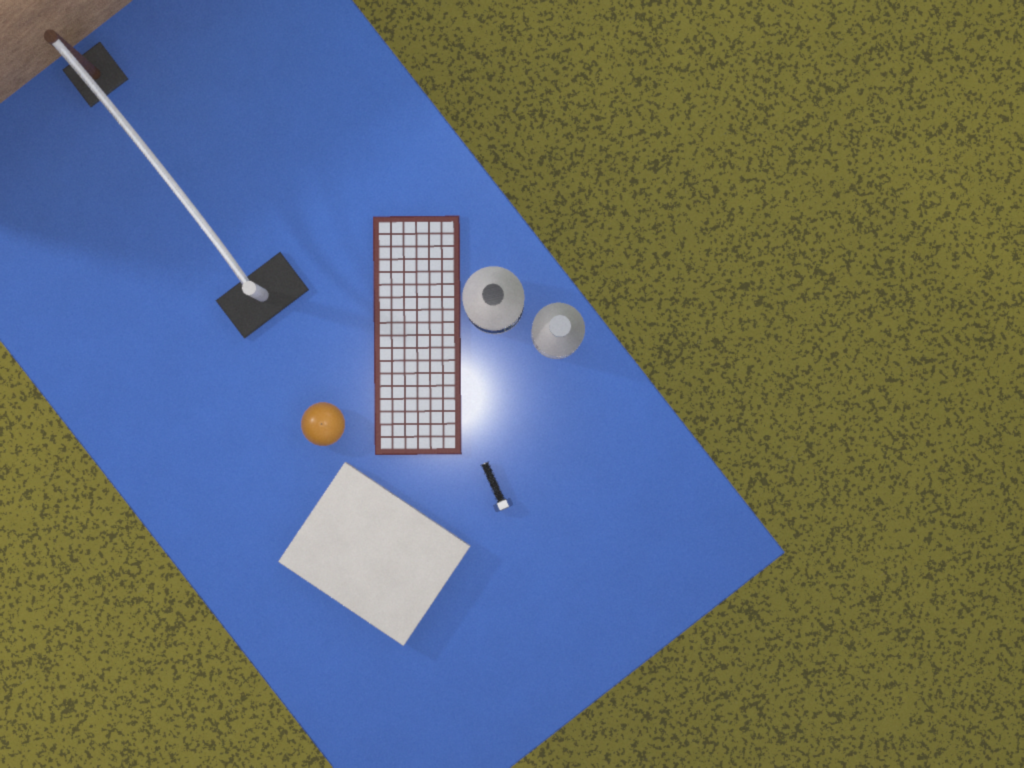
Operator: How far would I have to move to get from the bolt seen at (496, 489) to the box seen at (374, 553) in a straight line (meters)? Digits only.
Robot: 0.21
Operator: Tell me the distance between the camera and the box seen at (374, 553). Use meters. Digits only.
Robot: 3.93
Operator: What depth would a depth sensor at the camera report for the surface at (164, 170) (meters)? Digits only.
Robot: 3.80
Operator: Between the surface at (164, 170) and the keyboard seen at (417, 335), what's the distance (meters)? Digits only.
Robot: 0.46
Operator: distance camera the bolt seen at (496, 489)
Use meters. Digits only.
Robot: 3.95
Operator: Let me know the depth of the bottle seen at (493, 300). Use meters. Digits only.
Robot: 3.66
